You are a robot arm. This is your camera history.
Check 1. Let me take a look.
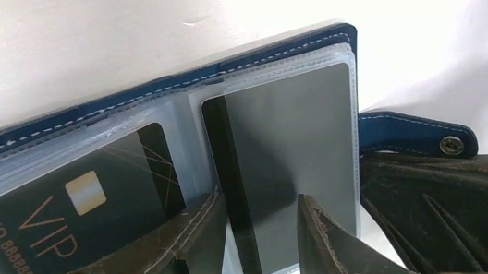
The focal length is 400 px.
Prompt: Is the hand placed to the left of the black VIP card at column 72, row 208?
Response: Nope

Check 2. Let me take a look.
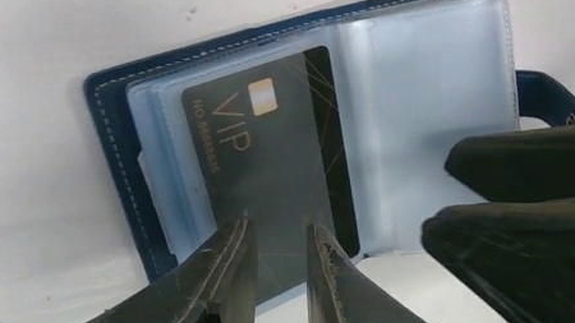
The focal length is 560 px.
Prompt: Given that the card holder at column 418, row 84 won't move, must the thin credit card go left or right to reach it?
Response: Right

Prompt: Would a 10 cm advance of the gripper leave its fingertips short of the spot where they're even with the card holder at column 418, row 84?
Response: Nope

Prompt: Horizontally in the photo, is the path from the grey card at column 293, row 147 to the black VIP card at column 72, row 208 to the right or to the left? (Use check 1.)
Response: Left

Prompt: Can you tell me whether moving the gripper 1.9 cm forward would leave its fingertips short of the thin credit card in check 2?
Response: Yep

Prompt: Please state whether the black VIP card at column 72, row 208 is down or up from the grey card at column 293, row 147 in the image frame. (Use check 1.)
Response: Down

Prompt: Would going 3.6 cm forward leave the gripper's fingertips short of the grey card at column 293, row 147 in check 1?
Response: Nope

